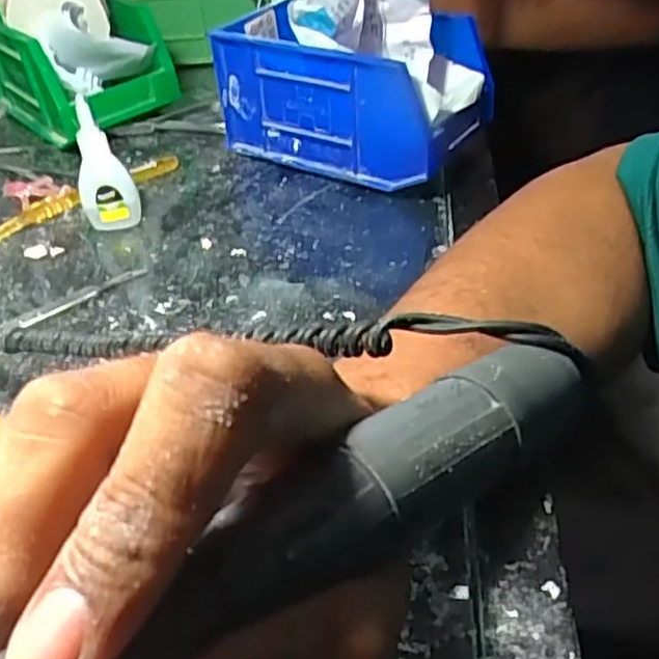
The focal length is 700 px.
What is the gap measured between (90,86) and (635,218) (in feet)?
1.41

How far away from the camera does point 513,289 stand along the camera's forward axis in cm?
28.1

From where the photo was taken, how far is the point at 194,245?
0.43 metres

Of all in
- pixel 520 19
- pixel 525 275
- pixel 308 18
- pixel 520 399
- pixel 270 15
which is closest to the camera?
pixel 520 399

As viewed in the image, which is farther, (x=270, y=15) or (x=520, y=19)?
(x=520, y=19)

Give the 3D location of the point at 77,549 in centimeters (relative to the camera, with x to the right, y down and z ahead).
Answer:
(-3.6, 3.1, 9.9)

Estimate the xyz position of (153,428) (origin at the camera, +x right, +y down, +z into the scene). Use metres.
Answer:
(-0.026, 0.015, 0.104)

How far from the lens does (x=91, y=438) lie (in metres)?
0.11

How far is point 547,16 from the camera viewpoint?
0.69 meters

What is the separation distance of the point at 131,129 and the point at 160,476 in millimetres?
501

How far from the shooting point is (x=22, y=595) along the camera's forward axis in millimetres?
105

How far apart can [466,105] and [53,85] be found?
0.952 feet

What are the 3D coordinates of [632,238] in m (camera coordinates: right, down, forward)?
(0.132, -0.040, 0.307)

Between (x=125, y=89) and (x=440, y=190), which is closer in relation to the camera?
(x=440, y=190)

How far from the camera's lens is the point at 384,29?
0.44m

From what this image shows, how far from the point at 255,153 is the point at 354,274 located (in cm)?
15.8

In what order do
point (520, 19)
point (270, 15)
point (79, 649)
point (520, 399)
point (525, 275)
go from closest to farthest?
point (79, 649)
point (520, 399)
point (525, 275)
point (270, 15)
point (520, 19)

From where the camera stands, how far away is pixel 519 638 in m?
0.24

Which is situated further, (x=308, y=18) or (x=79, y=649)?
(x=308, y=18)

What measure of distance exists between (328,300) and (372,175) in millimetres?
114

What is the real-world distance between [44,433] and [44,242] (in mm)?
365

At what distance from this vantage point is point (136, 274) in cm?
40.9

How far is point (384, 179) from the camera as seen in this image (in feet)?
1.47
